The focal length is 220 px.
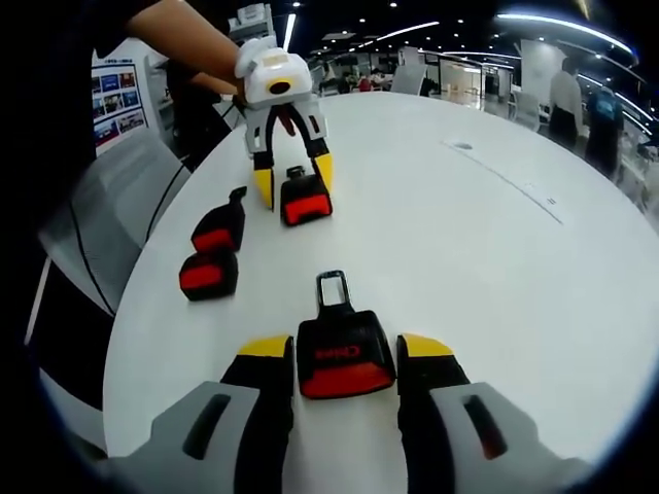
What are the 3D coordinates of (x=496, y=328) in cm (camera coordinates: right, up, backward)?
(11.3, -6.1, -11.3)

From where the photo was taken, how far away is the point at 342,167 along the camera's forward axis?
1.084ft

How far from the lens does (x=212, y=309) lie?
0.16m

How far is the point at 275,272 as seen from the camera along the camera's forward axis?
0.18 metres

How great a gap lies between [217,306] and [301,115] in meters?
0.23

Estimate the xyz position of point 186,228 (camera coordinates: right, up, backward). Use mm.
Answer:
(-223, 19, -269)

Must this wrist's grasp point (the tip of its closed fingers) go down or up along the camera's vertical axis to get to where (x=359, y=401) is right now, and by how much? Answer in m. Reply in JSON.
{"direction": "down", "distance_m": 0.031}

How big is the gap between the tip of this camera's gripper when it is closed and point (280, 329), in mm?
47

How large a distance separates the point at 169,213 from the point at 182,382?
344 millimetres

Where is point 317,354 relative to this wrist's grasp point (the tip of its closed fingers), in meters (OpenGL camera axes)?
(-0.013, 0.005, 0.027)

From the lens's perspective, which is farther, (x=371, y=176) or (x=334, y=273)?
(x=371, y=176)

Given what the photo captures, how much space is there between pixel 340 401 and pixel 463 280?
4.98 inches

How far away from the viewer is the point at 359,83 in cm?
413.7

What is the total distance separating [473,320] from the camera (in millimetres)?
123

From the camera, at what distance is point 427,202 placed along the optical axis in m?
0.23

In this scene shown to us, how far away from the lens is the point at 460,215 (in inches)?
8.14

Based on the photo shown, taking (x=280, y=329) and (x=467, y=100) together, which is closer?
(x=280, y=329)

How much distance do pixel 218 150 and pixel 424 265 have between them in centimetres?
75.3

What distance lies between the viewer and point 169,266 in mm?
213

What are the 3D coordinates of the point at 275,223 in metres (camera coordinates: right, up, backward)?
(-0.069, 0.021, -0.240)

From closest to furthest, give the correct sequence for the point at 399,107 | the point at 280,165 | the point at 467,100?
the point at 280,165 < the point at 399,107 < the point at 467,100

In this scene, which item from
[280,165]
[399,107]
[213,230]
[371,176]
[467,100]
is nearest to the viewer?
[213,230]

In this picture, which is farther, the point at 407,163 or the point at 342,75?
the point at 342,75

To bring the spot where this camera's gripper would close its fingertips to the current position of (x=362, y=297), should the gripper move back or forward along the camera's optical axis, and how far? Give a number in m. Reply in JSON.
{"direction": "forward", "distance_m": 0.029}

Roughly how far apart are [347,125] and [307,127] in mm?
390

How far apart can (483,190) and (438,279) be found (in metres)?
0.17

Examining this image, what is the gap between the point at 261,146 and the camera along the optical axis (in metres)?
0.23
